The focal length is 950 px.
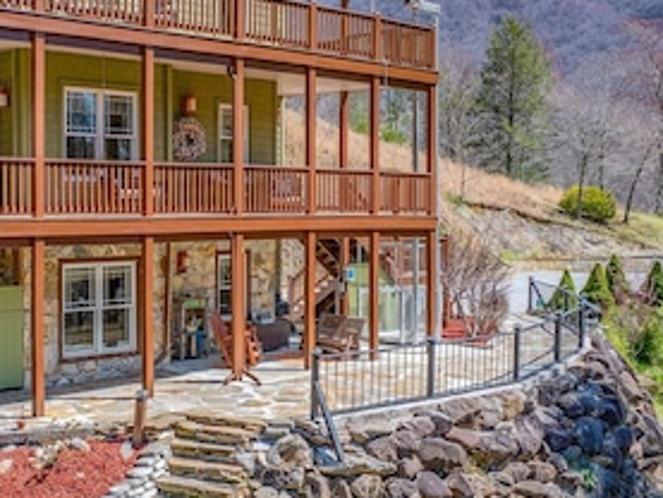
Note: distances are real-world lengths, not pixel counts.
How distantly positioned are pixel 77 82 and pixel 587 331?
11610 mm

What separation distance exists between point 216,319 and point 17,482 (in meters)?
5.77

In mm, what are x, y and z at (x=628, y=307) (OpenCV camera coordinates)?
(7411, 1474, 25044)

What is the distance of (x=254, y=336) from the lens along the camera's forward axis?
58.2 feet

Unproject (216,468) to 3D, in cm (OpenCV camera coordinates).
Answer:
(-149, 280, 1207)

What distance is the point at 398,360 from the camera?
18031mm

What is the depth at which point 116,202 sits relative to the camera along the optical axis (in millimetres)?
14583

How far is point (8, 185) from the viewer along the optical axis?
43.2ft

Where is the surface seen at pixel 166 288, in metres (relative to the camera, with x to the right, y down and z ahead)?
(-3.17, 0.75, 17.87)

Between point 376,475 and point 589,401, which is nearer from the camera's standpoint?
point 376,475

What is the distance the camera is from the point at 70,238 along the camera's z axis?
45.4ft

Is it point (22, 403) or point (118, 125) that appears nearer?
point (22, 403)

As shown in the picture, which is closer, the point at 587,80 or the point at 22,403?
the point at 22,403

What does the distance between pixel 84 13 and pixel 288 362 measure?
736 cm

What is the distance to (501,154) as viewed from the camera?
164ft

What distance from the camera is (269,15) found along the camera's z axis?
17202 millimetres

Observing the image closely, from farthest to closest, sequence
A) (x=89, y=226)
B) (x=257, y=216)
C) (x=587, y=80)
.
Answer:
(x=587, y=80) → (x=257, y=216) → (x=89, y=226)

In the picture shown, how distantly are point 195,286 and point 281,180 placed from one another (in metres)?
2.92

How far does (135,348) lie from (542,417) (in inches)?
281

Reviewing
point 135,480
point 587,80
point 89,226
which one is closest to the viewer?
point 135,480

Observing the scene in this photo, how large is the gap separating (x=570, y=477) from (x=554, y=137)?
39.7 metres

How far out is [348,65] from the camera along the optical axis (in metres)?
18.4

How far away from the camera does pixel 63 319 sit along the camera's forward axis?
16196mm
